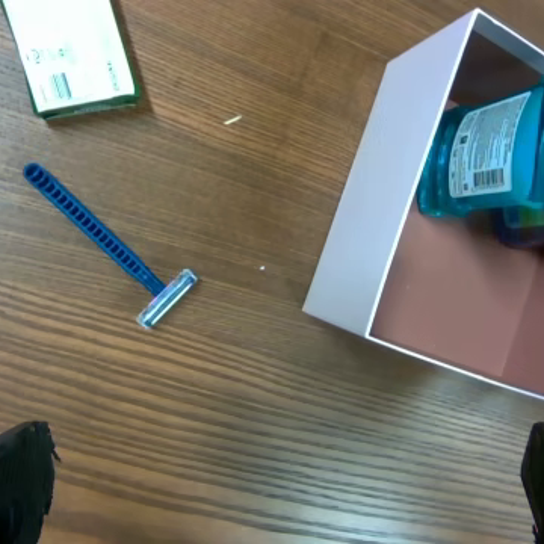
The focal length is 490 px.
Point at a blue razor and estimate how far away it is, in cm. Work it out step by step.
Position in the image: (166, 293)
Endpoints: (28, 165), (173, 305)
Span in the image = √((173 - 28)² + (305 - 165)²) = 202 px
True span ≈ 11.4 cm
Distance = focal length · true span / span in the image = 490 · 11.4 / 202 = 27.7 cm
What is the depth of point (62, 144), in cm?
28.5
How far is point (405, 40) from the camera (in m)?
0.354
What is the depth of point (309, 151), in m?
0.336
